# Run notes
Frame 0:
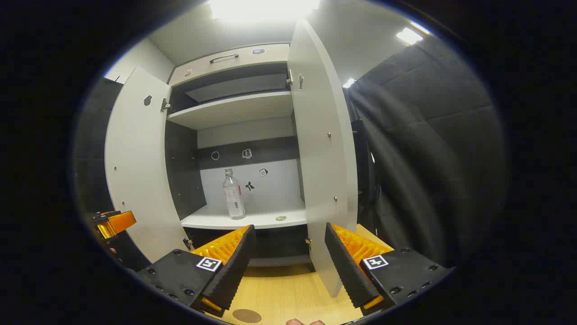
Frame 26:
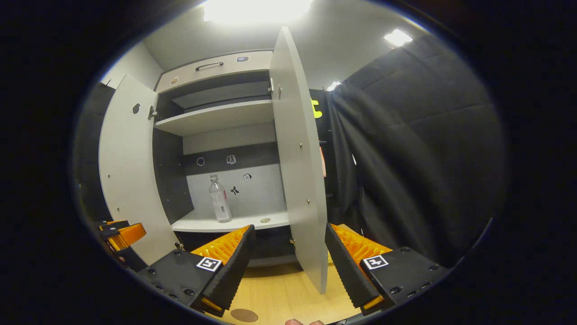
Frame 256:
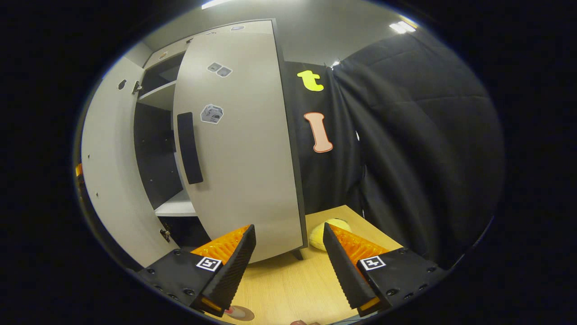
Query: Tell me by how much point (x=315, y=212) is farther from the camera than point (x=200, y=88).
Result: ~0.666 m
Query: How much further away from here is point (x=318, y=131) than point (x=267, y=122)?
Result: ~0.590 m
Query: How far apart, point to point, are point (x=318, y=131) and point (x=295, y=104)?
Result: ~0.257 m
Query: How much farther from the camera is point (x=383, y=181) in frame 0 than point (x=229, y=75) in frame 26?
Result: 0.461 m
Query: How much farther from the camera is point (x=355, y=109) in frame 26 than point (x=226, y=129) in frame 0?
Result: 0.331 m
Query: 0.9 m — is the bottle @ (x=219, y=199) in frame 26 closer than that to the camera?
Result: Yes
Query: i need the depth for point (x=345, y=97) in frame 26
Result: ~1.038 m
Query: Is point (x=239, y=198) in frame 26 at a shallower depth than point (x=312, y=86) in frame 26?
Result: Yes
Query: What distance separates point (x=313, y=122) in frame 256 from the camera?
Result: ~0.881 m
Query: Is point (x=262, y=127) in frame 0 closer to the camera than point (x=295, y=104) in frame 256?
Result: Yes
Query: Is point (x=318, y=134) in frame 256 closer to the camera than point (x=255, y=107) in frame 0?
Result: No
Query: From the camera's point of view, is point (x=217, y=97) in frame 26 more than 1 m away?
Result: No
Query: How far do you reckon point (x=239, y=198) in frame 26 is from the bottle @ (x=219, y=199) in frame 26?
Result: ~0.206 m
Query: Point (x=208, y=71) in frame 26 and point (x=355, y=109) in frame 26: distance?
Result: ~1.014 m
